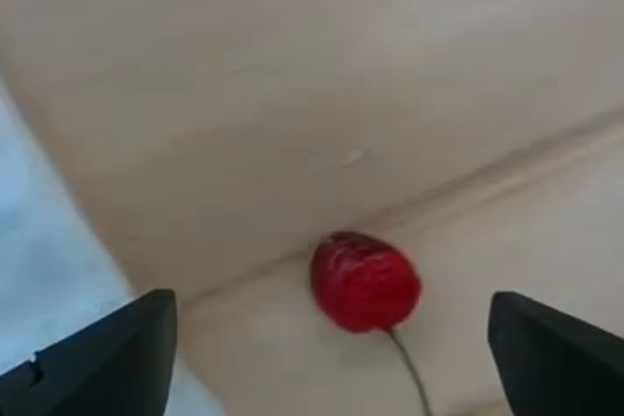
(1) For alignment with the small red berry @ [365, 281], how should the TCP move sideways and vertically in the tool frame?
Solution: Right by 0.6 centimetres, then up by 0.5 centimetres.
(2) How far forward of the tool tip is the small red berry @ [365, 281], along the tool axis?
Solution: 0.5 centimetres.
